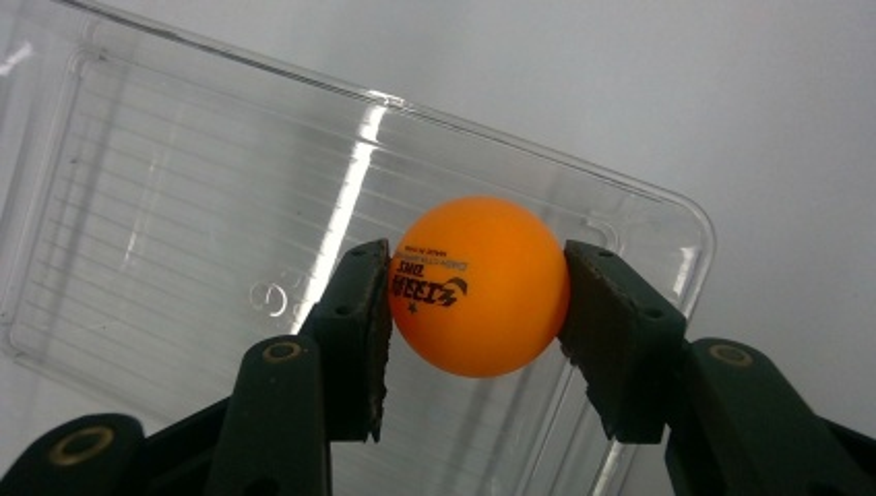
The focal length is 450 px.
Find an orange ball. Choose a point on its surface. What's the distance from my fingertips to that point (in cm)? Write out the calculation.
Where the fingertips would meet: at (476, 278), depth ≈ 11.4 cm
Orange ball: at (478, 286), depth ≈ 7.4 cm
Forward = object depth − fingertip depth = 7.4 − 11.4 = -4.0 cm
Right of the fingertips ≈ -0.3 cm
Down from the fingertips ≈ -0.1 cm
Distance = √(forward² + right² + down²) = √((-4.0)² + (-0.3)² + (-0.1)²) = 4.0 cm
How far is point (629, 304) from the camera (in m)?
0.071
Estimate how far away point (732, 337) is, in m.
0.170
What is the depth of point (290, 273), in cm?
19.5
